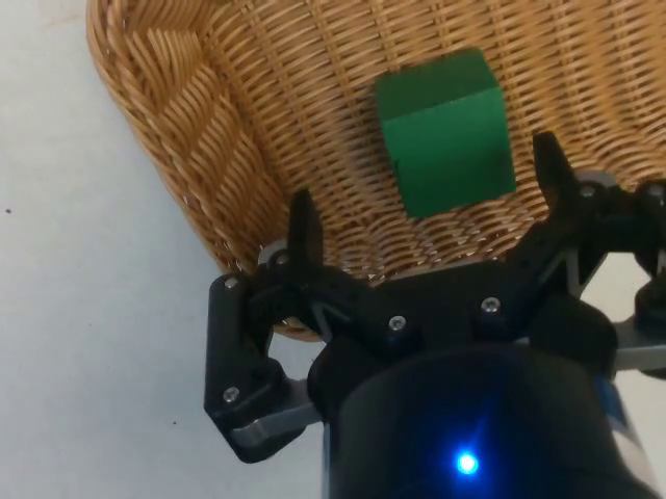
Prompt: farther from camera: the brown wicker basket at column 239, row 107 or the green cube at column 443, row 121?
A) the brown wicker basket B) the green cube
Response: A)

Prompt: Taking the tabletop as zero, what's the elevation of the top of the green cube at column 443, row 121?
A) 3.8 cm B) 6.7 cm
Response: B)

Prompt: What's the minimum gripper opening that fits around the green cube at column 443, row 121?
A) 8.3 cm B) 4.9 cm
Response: B)

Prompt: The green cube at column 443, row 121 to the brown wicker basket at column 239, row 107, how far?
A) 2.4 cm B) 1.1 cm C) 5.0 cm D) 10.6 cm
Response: D)

